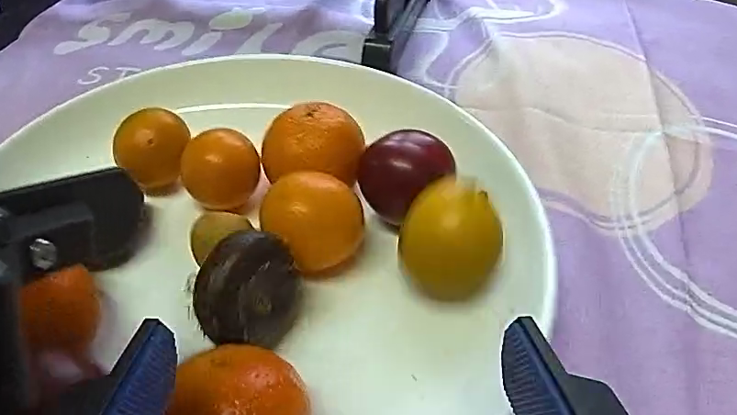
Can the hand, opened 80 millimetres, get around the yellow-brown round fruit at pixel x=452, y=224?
Yes.
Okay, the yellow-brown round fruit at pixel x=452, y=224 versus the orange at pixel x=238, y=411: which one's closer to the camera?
orange
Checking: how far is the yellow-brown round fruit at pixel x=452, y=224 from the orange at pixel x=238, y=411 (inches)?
3.6
